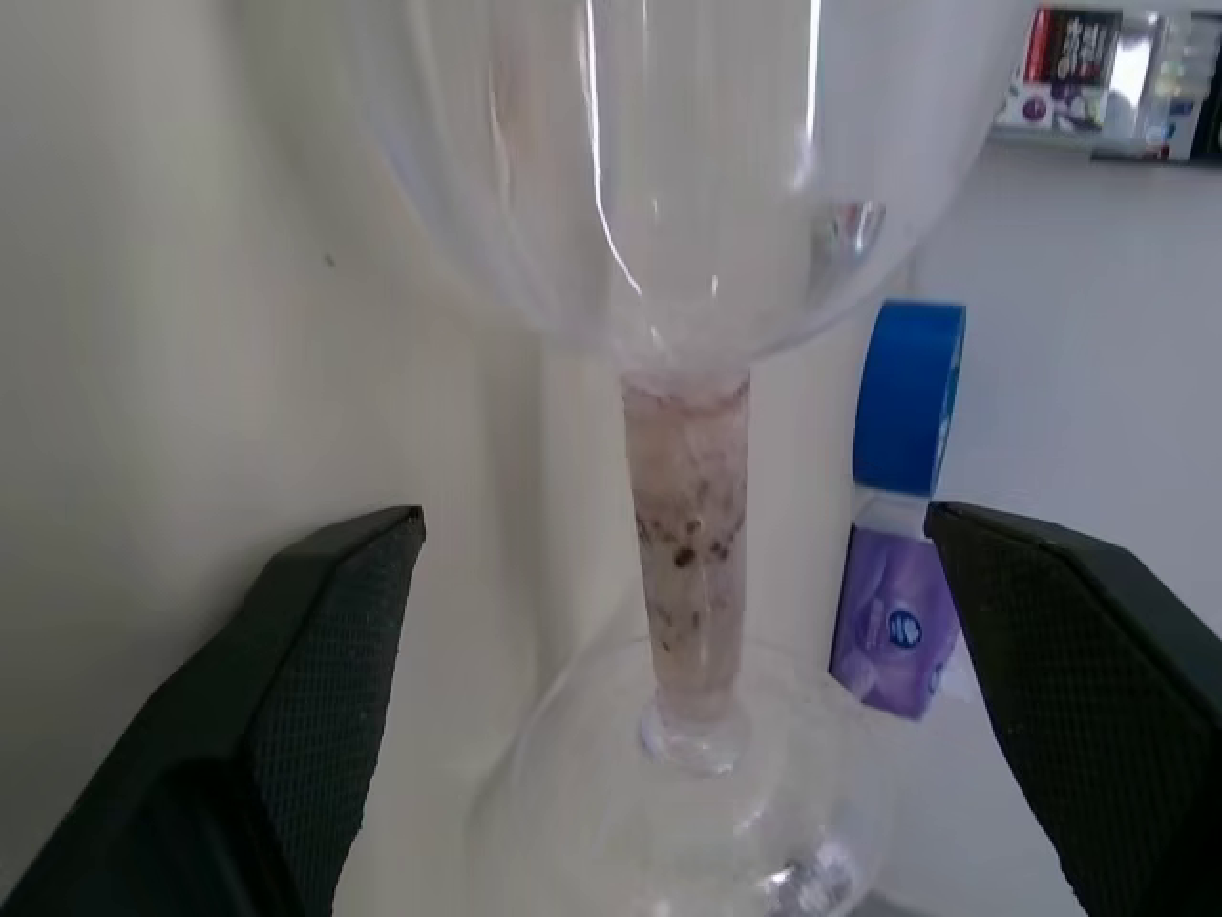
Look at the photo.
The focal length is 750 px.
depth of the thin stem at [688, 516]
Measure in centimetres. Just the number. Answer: 9.7
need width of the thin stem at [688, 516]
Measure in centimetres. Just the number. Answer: 1.4
